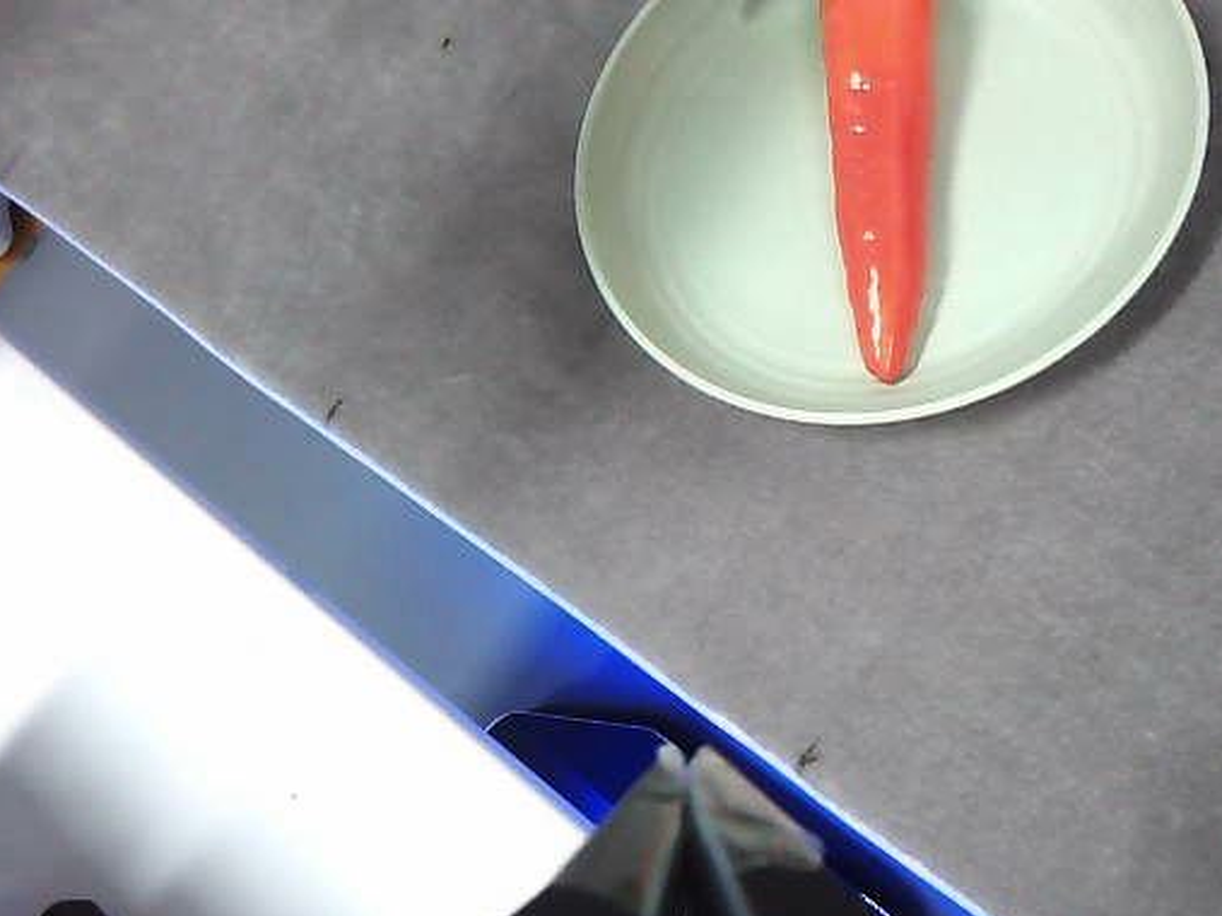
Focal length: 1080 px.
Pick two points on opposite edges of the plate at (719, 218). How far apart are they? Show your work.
True size ~ 19.1 cm
Opposite edges: (577, 212), (1184, 212)
Size in pixels = 1184 - 577 = 607 px
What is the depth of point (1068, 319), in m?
0.328
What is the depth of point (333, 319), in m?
0.416
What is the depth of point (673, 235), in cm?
38.4
